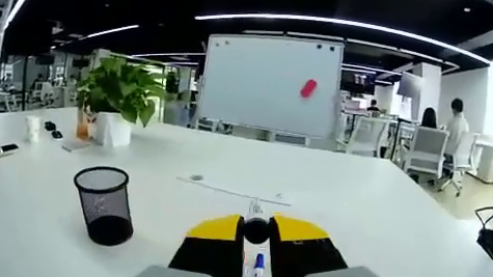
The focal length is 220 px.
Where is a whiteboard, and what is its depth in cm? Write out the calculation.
Pixel: (254, 78)
Opposite edges: (265, 129), (280, 36)
Size in the image = √((280 - 265)² + (129 - 36)²) = 94 px
Actual size ≈ 59.3 cm
Depth = focal length · actual size / size in the image = 220 · 59.3 / 94 = 138.8 cm
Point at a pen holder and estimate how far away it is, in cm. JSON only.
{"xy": [115, 228], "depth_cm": 24.5}
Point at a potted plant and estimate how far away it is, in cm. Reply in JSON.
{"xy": [118, 88], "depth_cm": 63.1}
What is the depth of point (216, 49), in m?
1.439
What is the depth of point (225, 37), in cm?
141.9
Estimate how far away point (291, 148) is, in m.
0.986
